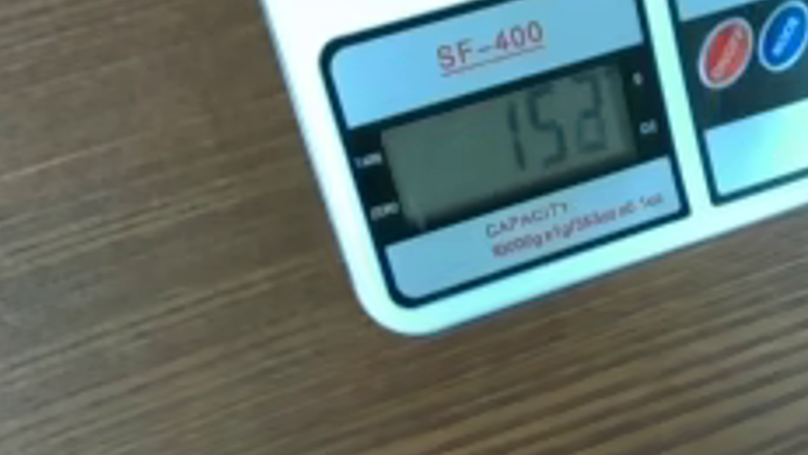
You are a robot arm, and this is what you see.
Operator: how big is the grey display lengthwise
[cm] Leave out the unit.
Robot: 5.1
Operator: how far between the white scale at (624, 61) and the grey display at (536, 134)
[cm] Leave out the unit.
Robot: 2.4
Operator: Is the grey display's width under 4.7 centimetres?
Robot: Yes
